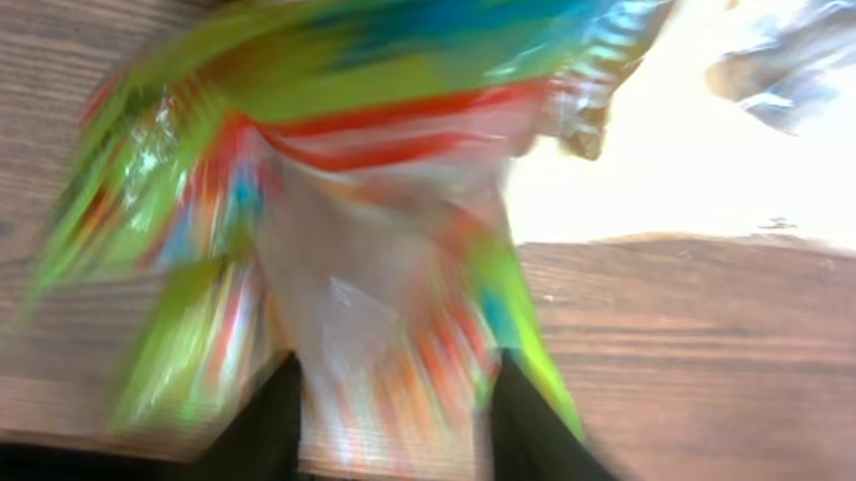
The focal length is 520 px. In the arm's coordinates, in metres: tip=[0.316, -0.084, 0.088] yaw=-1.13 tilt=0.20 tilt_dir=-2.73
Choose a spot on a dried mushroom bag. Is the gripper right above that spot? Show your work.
Dried mushroom bag: pixel (300, 143)
Where the gripper would land: (390, 133)
Offset right in the image ~ -0.028 m
Offset up in the image ~ -0.006 m
Image right, in the arm's axes = (cos(yaw), sin(yaw)) = (cos(-1.13), sin(-1.13)) = (0.427, -0.904)
Image up, in the arm's axes = (-sin(yaw), cos(yaw)) = (0.904, 0.427)
Move = offset right * image right + offset up * image up = -0.028 * (0.427, -0.904) + (-0.006) * (0.904, 0.427) = (-0.017, 0.023) m
Target = tip + move = (0.316, -0.084) + (-0.017, 0.023) = (0.299, -0.061) m
Length of the move = sqrt((-0.017)**2 + 0.023**2) = 0.029 m
Lined up (within 0.02 m)? 0.029 >= 0.02, so no
